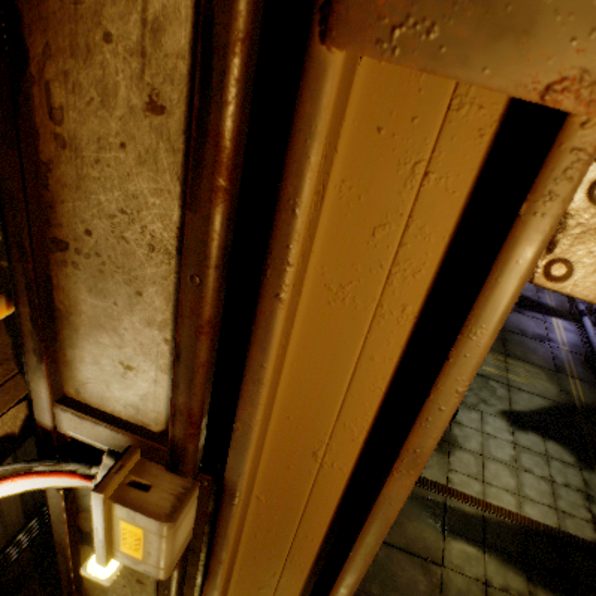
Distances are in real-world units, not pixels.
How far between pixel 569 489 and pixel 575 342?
6858 mm

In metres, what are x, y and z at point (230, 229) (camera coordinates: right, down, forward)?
(-0.15, -0.15, 1.10)

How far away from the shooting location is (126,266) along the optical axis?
4.11 feet

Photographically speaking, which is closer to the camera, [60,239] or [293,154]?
[293,154]

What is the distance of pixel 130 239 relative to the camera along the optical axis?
1208 millimetres

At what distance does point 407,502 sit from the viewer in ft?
29.0

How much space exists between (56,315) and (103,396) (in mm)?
301

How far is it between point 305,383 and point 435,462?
9.50 meters

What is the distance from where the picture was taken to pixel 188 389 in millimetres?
1307

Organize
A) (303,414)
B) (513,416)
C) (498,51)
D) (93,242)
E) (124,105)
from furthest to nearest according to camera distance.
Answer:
(513,416) > (303,414) > (93,242) > (124,105) > (498,51)

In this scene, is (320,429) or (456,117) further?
(320,429)

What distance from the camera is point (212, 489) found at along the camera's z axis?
1605mm

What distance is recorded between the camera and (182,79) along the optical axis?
99 cm

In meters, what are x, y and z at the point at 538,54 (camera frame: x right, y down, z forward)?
(0.35, -0.35, 0.72)

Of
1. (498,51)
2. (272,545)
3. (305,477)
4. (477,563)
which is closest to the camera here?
(498,51)

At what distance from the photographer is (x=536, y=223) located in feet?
2.73

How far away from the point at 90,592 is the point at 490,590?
7680 millimetres

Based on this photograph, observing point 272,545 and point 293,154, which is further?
point 272,545

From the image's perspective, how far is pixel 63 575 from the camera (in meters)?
2.13

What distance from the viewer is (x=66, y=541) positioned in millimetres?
1955

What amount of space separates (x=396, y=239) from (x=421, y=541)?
8.61m

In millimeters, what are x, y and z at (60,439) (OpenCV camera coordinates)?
(-823, 496, 1629)

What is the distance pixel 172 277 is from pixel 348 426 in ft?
2.17
